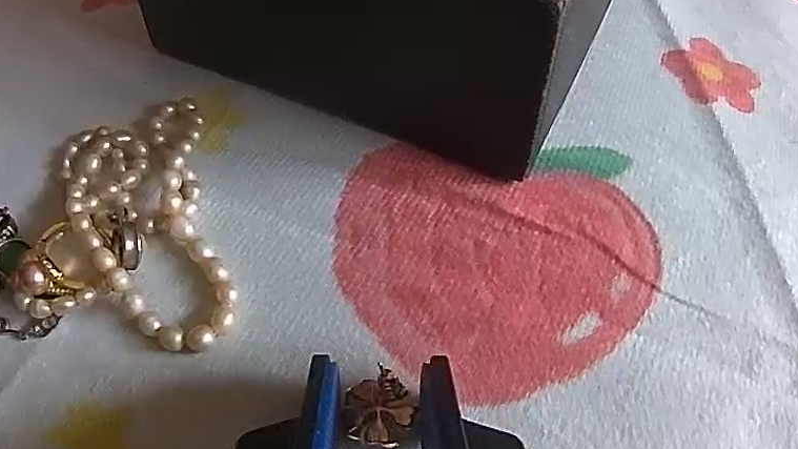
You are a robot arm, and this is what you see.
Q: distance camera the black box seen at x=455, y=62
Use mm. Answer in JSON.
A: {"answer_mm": 139}
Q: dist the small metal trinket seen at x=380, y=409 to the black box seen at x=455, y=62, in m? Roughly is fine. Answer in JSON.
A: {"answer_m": 0.08}
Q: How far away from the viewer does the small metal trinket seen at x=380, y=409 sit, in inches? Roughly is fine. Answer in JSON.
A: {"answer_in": 5}
